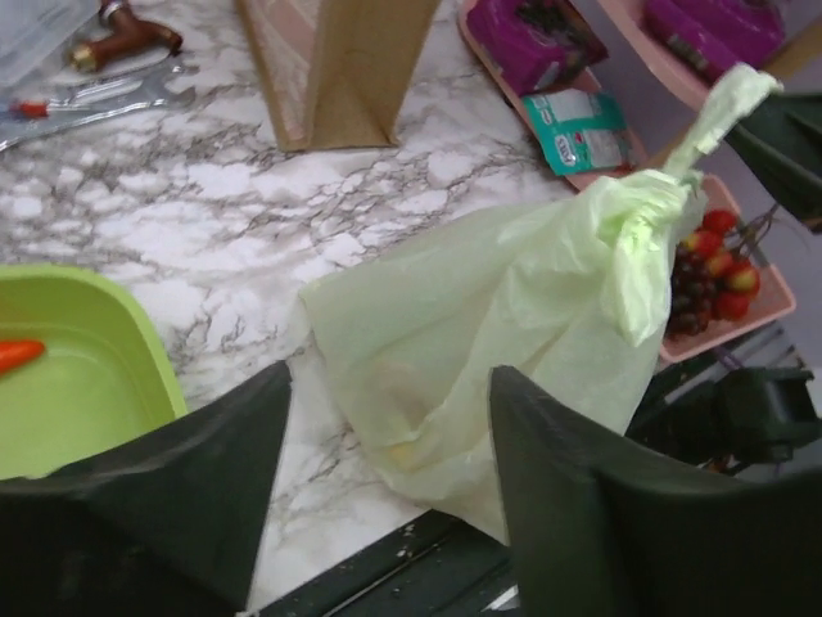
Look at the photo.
[request] how much left or right till im lined up with the green tray near 100,388
In centimetres, please. Number only. Use signs: + is right.
[reply] -22.6
[request] What lateral offset do the fingertips have to make up to be aligned with the carrot near 16,352 (centimetres)? Number only. Count right as positive.
[reply] -26.9
[request] Approach-axis distance from fingertips to the carrot near 16,352, please. In centimetres, please. Number only.
[reply] 11.9
